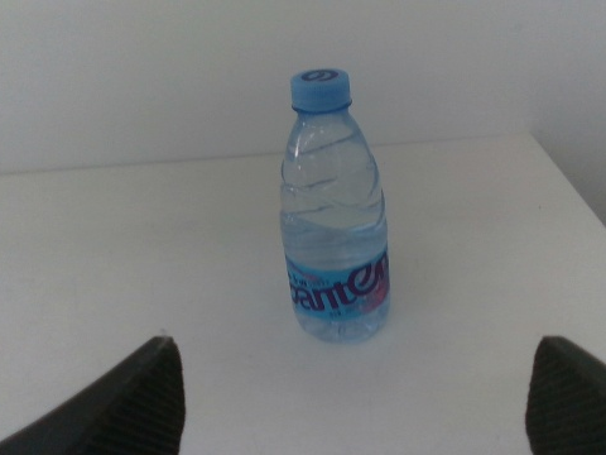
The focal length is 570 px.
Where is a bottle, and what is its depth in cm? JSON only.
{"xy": [332, 197], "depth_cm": 31.7}
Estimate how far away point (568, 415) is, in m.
0.102
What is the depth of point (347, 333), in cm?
35.8
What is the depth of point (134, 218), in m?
0.533
